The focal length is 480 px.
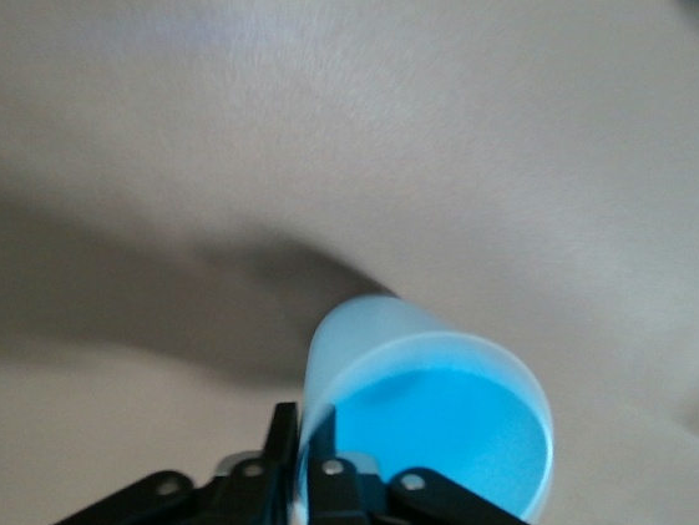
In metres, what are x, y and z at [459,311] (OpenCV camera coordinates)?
(0.052, 0.023, 0.230)

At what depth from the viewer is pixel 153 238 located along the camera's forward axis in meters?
0.16

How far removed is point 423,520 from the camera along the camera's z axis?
4.03 inches

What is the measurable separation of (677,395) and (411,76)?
32.9cm

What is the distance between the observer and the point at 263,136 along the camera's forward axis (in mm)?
157

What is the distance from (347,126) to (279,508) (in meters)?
0.12

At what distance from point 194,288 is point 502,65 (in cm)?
13.9

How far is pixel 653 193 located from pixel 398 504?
0.695 feet

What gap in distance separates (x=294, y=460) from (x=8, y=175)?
0.12 metres

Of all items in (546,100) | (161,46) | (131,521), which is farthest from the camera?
(546,100)

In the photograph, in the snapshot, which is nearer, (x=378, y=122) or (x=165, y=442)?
(x=378, y=122)

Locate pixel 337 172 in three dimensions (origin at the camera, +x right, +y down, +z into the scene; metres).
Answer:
(-0.005, -0.032, 0.173)

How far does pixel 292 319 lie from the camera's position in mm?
197

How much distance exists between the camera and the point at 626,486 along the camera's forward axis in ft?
1.30

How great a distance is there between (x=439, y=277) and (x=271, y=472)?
123mm

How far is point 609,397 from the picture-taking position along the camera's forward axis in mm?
321

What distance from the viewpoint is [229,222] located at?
16.7 cm

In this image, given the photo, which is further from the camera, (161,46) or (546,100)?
(546,100)

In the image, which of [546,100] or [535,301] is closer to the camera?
[546,100]

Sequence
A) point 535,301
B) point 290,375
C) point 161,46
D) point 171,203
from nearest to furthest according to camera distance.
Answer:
point 161,46
point 171,203
point 290,375
point 535,301

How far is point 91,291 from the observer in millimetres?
161

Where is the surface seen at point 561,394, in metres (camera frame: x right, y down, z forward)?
(0.129, 0.081, 0.298)

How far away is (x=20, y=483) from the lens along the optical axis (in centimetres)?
18.7
